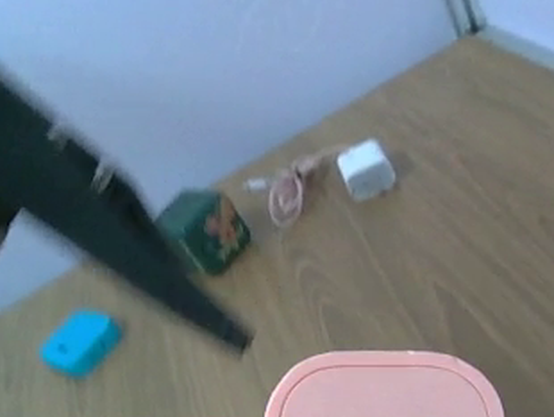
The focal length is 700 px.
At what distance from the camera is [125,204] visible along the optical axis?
0.198m

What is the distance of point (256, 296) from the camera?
573mm

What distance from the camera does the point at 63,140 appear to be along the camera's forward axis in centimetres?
16.1

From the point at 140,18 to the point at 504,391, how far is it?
535 millimetres

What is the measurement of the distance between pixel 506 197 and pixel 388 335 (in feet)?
0.483

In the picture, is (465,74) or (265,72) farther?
(265,72)

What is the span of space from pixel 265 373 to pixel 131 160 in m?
0.381

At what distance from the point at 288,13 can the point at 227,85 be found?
0.101 metres

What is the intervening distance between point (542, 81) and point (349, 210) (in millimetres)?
216

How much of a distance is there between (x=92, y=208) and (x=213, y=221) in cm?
45.9

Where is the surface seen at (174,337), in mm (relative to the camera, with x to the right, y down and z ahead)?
(-83, 106, 585)

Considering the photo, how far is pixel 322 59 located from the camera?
31.66 inches

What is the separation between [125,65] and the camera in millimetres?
761

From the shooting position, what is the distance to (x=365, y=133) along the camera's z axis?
27.79 inches

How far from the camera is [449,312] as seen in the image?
45.3 cm

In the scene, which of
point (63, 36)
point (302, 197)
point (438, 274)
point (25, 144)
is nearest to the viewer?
point (25, 144)

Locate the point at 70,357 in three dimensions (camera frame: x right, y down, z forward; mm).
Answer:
(-171, 125, 606)

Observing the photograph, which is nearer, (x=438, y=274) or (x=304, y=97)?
(x=438, y=274)

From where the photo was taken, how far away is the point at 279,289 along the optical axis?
0.567 m

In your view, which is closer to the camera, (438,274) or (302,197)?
(438,274)

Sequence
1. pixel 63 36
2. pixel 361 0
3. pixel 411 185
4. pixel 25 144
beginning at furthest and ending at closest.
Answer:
pixel 361 0 → pixel 63 36 → pixel 411 185 → pixel 25 144

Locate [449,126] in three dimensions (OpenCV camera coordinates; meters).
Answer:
(0.159, -0.076, 0.640)

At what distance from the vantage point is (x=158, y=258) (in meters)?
0.154
